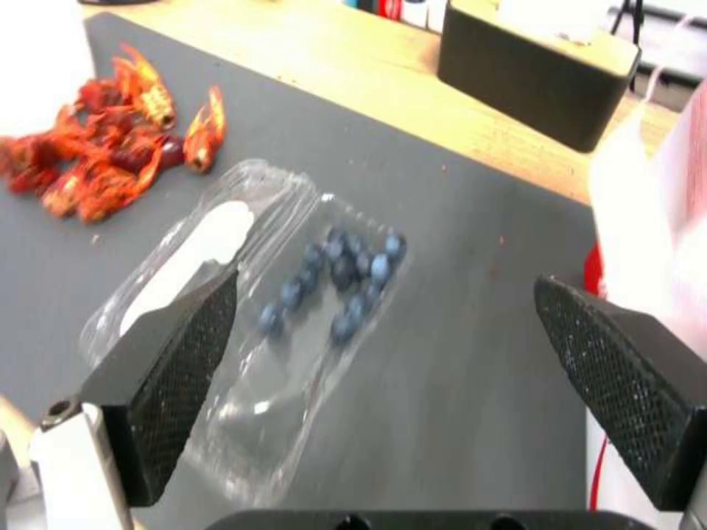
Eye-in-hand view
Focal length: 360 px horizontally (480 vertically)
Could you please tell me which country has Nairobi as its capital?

Kenya

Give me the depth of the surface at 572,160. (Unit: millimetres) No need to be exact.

446 millimetres.

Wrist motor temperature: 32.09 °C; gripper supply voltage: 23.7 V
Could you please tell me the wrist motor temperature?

32.09 °C

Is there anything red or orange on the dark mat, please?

Yes, there is a pile of red-orange shells on the mat.

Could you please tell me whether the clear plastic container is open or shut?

The clear plastic container is open.

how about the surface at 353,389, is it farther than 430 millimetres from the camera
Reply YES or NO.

NO.

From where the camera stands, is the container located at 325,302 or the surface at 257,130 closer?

The container located at 325,302.

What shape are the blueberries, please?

The blueberries are round.

